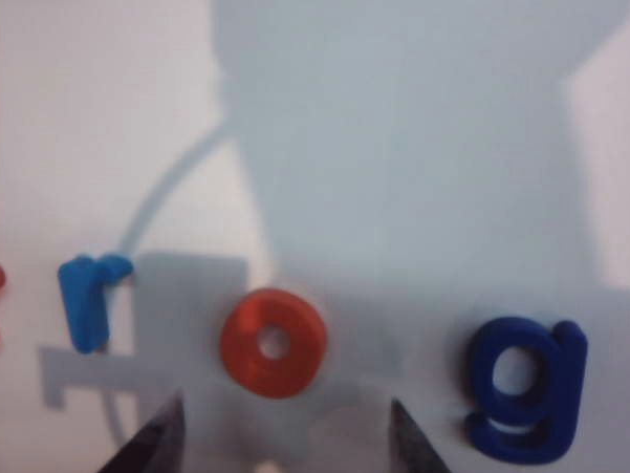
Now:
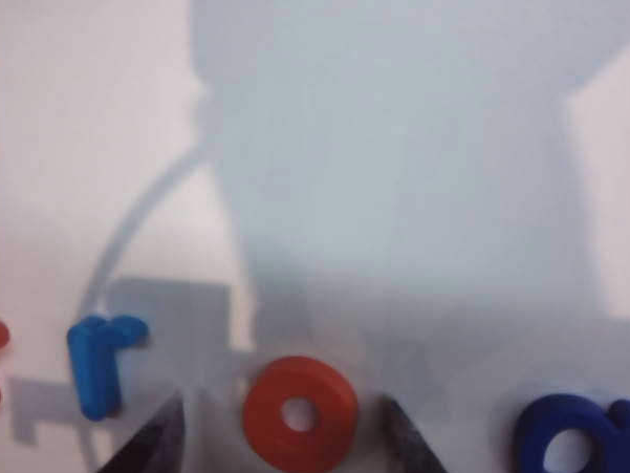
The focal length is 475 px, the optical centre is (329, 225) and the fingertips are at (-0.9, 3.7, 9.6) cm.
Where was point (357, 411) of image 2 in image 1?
[325, 342]
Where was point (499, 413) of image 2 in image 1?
[453, 337]
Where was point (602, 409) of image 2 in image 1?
[546, 330]
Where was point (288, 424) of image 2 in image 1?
[263, 350]
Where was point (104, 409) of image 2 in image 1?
[95, 341]
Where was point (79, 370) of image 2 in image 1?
[69, 305]
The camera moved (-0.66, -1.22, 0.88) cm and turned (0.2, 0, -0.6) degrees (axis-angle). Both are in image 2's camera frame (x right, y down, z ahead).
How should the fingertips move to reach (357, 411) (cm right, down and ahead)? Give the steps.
Same point in image 1: (325, 342)
Lens distortion: small
Without the rotation = (325, 342) rotated by (-0.2, 0, 0.6) degrees = (324, 344)
Disparity in y = 344 - 411 = -67 px
Pixels from centre = 344 - 225 = 119 px
Depth = (focal length * move down - pixels from centre * move ahead) / disparity = (475 * (-1.22) - 119 * 0.88) / (-67) = (-579.5 - 104.72) / (-67) = -684.22 / (-67) = 10.2 cm
Right of the camera = (x - centre x) * depth / focal length = (357 - 329) * 10.2 / 475 = 0.6 cm
Down from the camera = (y - centre y) * depth / focal length = (411 - 225) * 10.2 / 475 = 4.0 cm
From the fingertips = (right, down, depth) - fingertips = (0.6, 4.0, 10.2) - (-0.9, 3.7, 9.6) = (1.5, 0.3, 0.6) cm
Between the fingers? yes
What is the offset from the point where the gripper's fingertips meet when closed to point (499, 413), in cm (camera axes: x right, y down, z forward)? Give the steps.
Same point in image 1: (453, 337)
Lens distortion: small
Without the rotation = (453, 337) rotated by (-0.2, 0, 0.6) degrees = (452, 340)
Disparity in y = 340 - 413 = -73 px
Pixels from centre = 340 - 225 = 115 px
Depth = (focal length * move down - pixels from centre * move ahead) / disparity = (475 * (-1.22) - 115 * 0.88) / (-73) = (-579.5 - 101.2) / (-73) = -680.7 / (-73) = 9.3 cm
Right of the camera = (x - centre x) * depth / focal length = (499 - 329) * 9.3 / 475 = 3.3 cm
Down from the camera = (y - centre y) * depth / focal length = (413 - 225) * 9.3 / 475 = 3.7 cm
From the fingertips = (right, down, depth) - fingertips = (3.3, 3.7, 9.3) - (-0.9, 3.7, 9.6) = (4.2, 0.0, -0.3) cm
Between the fingers? maybe
